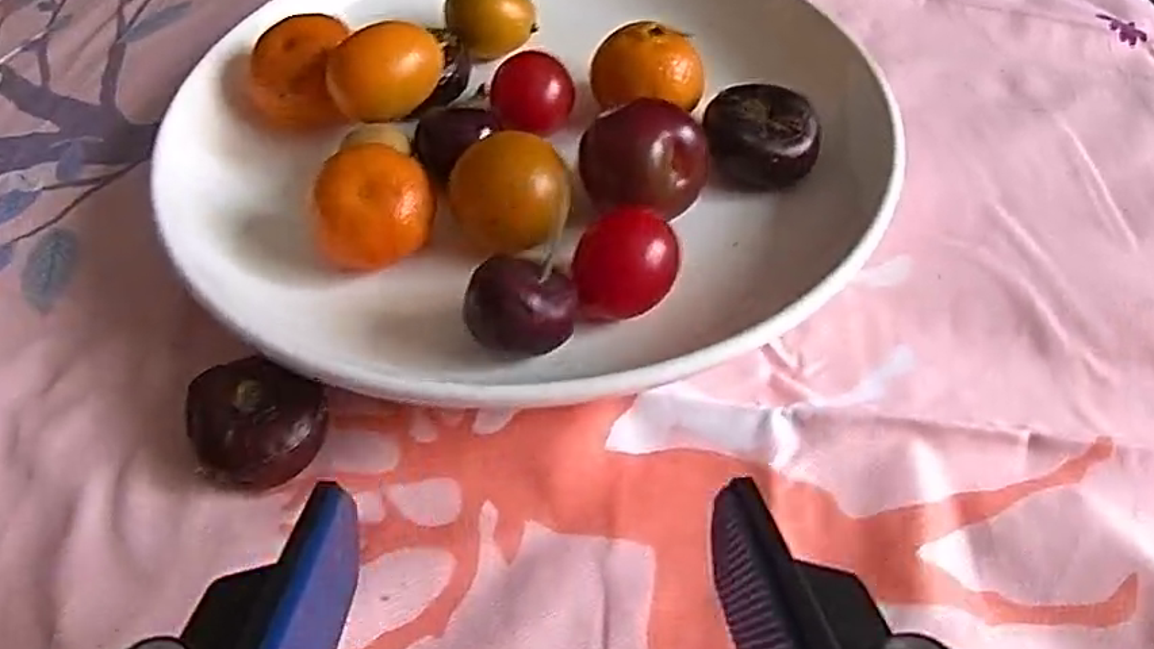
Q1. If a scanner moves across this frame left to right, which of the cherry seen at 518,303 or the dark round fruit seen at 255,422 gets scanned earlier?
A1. the dark round fruit

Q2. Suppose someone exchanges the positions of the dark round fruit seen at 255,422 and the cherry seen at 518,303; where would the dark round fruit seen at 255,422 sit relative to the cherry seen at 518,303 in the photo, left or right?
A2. right

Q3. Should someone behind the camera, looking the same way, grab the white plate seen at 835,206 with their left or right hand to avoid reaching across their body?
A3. right

